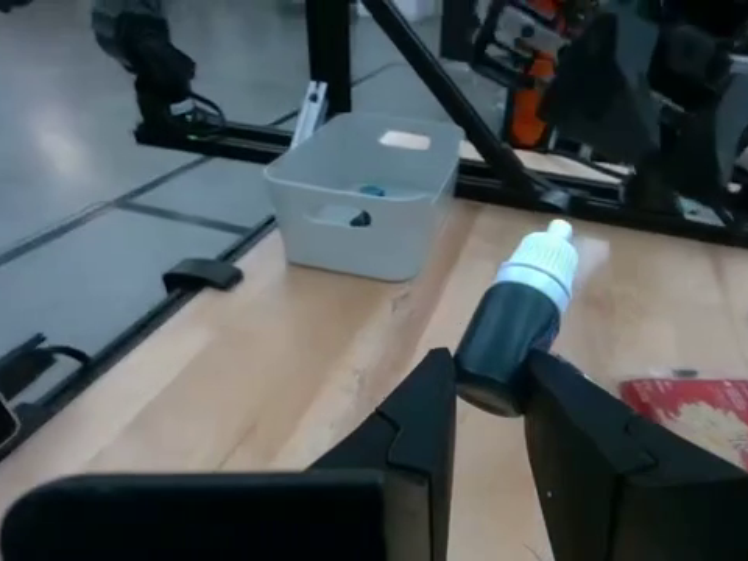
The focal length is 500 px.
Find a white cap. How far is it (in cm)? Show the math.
Location: (541, 267)
Edges: (518, 246), (575, 272)
Size in the image = √((575 − 518)² + (272 − 246)²) = 63 px
True size ≈ 1.5 cm
Depth = focal length × true size ÷ size in the image = 500 × 1.5 ÷ 63 = 11.9 cm
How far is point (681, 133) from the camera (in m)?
0.245
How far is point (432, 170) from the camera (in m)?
0.544
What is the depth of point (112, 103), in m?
3.524
